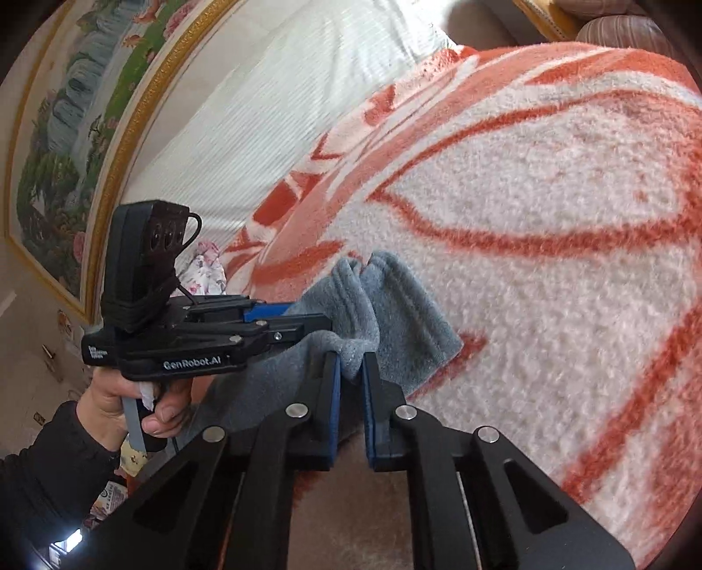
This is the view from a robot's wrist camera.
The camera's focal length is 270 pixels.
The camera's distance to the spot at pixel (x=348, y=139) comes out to 0.520 m.
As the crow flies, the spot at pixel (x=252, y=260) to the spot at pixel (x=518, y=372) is 0.640 m.
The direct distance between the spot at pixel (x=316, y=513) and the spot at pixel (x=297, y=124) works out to 0.644 m.
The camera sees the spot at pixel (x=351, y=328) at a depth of 0.157 m.
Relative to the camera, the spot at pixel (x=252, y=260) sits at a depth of 0.639 m.
